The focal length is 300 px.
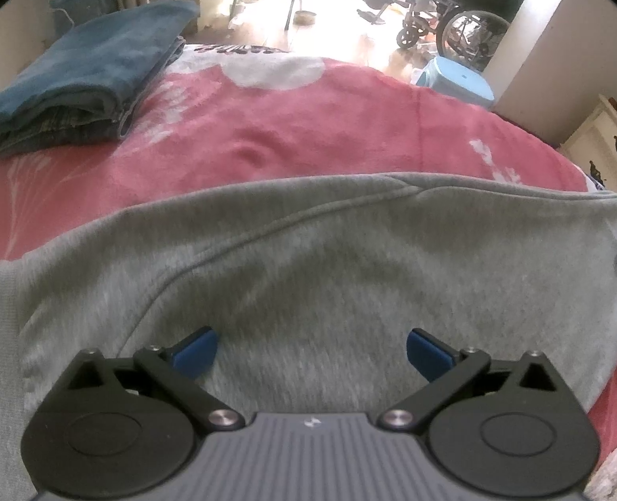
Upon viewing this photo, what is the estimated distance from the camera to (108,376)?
66mm

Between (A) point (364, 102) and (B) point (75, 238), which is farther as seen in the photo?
(A) point (364, 102)

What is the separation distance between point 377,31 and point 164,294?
202.2 centimetres

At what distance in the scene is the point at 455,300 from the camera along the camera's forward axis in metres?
0.16

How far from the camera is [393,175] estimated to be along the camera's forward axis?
0.18m

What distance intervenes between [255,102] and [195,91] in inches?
2.24

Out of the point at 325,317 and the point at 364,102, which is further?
the point at 364,102

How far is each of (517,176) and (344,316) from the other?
0.24 m

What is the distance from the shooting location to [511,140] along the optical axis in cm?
26.8

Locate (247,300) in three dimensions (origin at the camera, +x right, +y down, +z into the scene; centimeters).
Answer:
(-3.0, 2.5, 14.3)

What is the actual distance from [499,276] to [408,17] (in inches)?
70.24

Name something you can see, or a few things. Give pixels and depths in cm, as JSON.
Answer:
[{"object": "pink blanket", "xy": [309, 122], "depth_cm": 21.5}]

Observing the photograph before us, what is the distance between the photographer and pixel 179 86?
0.22 meters

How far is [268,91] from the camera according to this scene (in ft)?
0.75

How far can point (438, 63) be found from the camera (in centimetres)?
83.4

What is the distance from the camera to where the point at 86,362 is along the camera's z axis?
0.07m

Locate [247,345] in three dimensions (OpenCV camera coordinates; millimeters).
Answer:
(-30, 46, 136)

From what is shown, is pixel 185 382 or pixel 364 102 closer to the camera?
pixel 185 382
